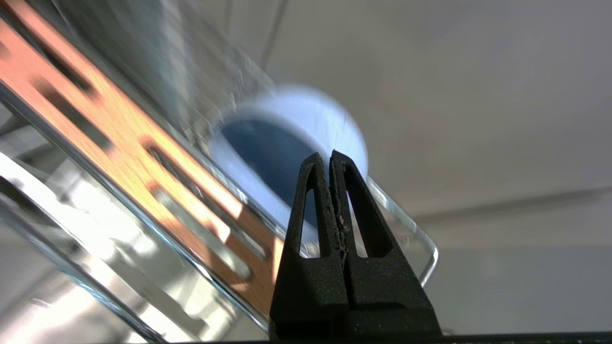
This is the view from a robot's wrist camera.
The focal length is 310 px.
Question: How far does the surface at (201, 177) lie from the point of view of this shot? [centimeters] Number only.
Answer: 18.2

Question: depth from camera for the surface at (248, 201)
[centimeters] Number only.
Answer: 18.3

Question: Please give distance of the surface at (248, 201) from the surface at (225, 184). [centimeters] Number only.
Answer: 1.7

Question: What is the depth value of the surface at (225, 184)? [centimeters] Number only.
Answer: 18.3

